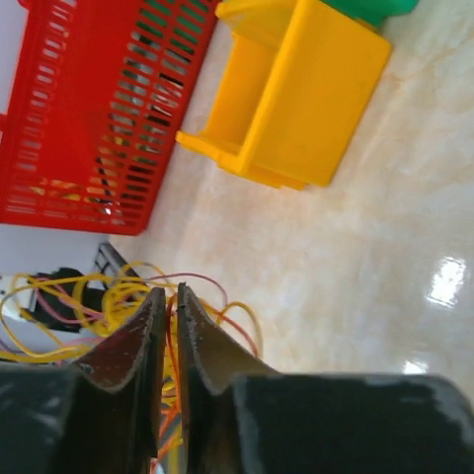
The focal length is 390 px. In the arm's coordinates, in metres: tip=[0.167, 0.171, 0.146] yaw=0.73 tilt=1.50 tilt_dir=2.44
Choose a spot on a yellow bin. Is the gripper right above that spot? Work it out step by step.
Yellow bin: at (305, 66)
Going straight down, the gripper lands at: (406, 341)
Error right in the picture ≈ 0.031 m (measured parallel to the ground, though from here the point appears left of the landing spot)
Error up in the picture ≈ 0.150 m
Picture right, in the arm's axes = (cos(yaw), sin(yaw)) = (cos(0.73), sin(0.73)) = (0.745, 0.667)
Picture up, in the arm's axes = (-sin(yaw), cos(yaw)) = (-0.667, 0.745)
Move = error right × picture right + error up × picture up = 0.031 × (0.745, 0.667) + 0.150 × (-0.667, 0.745) = (-0.077, 0.132) m
Target = tip + move = (0.167, 0.171) + (-0.077, 0.132) = (0.090, 0.303) m
Distance to move = √((-0.077)² + 0.132²) = 0.153 m
Lined up (within 0.02 m)? 0.153 ≥ 0.02, so no
